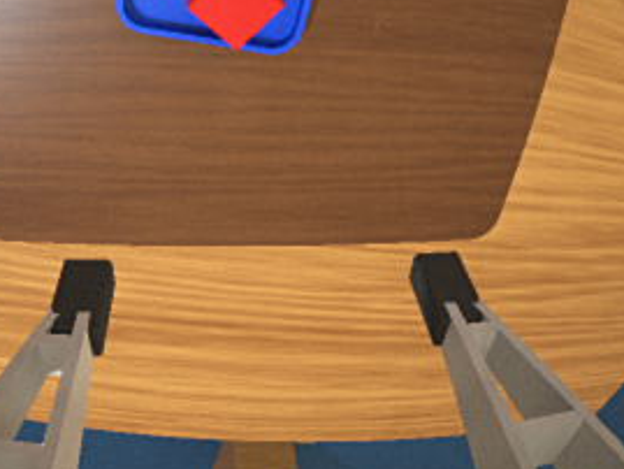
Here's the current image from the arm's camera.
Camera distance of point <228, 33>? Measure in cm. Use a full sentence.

Point <228, 33> is at a depth of 25.2 cm.

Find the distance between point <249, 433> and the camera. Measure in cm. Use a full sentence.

In camera coordinates, point <249, 433> has a depth of 55.1 cm.

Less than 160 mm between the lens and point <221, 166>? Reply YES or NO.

NO

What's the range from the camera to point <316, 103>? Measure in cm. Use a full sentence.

The camera sees point <316, 103> at a depth of 32.3 cm.

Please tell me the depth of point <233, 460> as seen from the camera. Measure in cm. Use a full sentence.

The distance between the lens and point <233, 460> is 198.6 cm.

